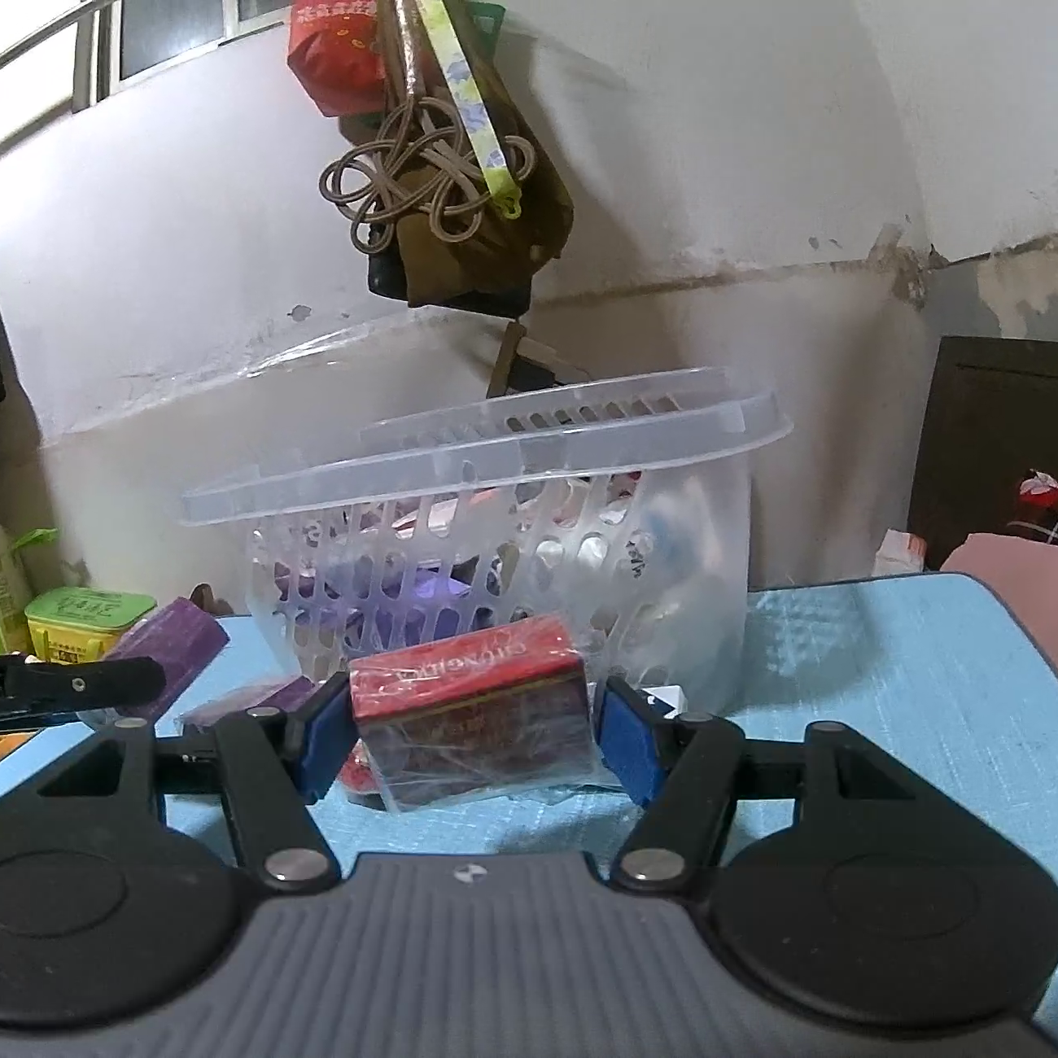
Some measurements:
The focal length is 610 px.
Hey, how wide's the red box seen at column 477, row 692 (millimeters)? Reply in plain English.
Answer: My estimate is 47 millimeters.
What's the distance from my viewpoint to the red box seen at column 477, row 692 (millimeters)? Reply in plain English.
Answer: I'd say 120 millimeters.
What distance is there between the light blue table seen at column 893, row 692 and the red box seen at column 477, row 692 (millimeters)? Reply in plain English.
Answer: roughly 194 millimeters
